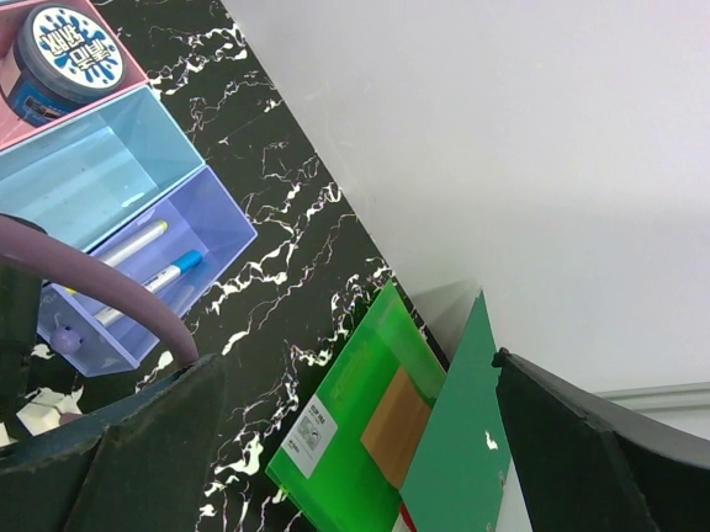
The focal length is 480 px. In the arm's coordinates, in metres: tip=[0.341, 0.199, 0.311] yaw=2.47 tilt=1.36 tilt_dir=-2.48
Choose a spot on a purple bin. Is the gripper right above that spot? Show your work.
Purple bin: at (147, 265)
Going straight down, the gripper lands at: (37, 435)
Gap right in the image ~ 0.052 m
Gap up in the image ~ 0.148 m
Image right, in the arm's axes = (cos(yaw), sin(yaw)) = (cos(2.47), sin(2.47)) = (-0.783, 0.622)
Image up, in the arm's axes = (-sin(yaw), cos(yaw)) = (-0.622, -0.783)
Move = gap right * image right + gap up * image up = 0.052 * (-0.783, 0.622) + 0.148 * (-0.622, -0.783) = (-0.133, -0.084) m
New position = tip + move = (0.341, 0.199) + (-0.133, -0.084) = (0.208, 0.115) m
Distance to move = sqrt((-0.133)**2 + (-0.084)**2) = 0.157 m
Lined up (within 0.02 m)? 0.157 >= 0.02, so no
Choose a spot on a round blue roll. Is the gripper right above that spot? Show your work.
Round blue roll: at (62, 56)
Going straight down, the gripper lands at: (37, 435)
Gap right in the image ~ -0.062 m, ignoring height (the point only appears right of the landing spot because of the viewpoint)
Gap up in the image ~ 0.241 m
Image right, in the arm's axes = (cos(yaw), sin(yaw)) = (cos(2.47), sin(2.47)) = (-0.783, 0.622)
Image up, in the arm's axes = (-sin(yaw), cos(yaw)) = (-0.622, -0.783)
Move = gap right * image right + gap up * image up = -0.062 * (-0.783, 0.622) + 0.241 * (-0.622, -0.783) = (-0.101, -0.227) m
New position = tip + move = (0.341, 0.199) + (-0.101, -0.227) = (0.240, -0.028) m
Distance to move = sqrt((-0.101)**2 + (-0.227)**2) = 0.248 m
Lined up (within 0.02 m)? 0.248 >= 0.02, so no
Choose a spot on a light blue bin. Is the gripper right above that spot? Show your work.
Light blue bin: at (99, 173)
Going straight down, the gripper lands at: (37, 435)
Gap right in the image ~ -0.003 m
Gap up in the image ~ 0.212 m
Image right, in the arm's axes = (cos(yaw), sin(yaw)) = (cos(2.47), sin(2.47)) = (-0.783, 0.622)
Image up, in the arm's axes = (-sin(yaw), cos(yaw)) = (-0.622, -0.783)
Move = gap right * image right + gap up * image up = -0.003 * (-0.783, 0.622) + 0.212 * (-0.622, -0.783) = (-0.130, -0.168) m
New position = tip + move = (0.341, 0.199) + (-0.130, -0.168) = (0.211, 0.031) m
Distance to move = sqrt((-0.130)**2 + (-0.168)**2) = 0.212 m
Lined up (within 0.02 m)? 0.212 >= 0.02, so no
